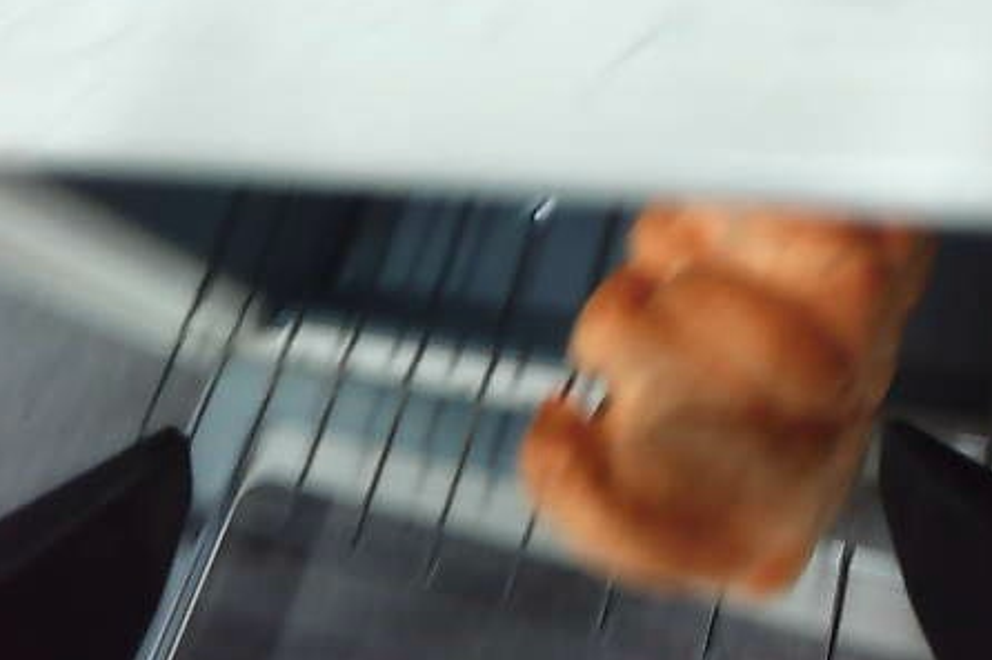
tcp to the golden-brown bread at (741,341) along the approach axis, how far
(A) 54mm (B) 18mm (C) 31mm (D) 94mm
(A) 54mm
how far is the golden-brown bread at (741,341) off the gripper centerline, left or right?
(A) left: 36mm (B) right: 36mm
(B) right: 36mm
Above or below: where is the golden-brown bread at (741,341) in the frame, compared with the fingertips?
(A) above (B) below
(A) above
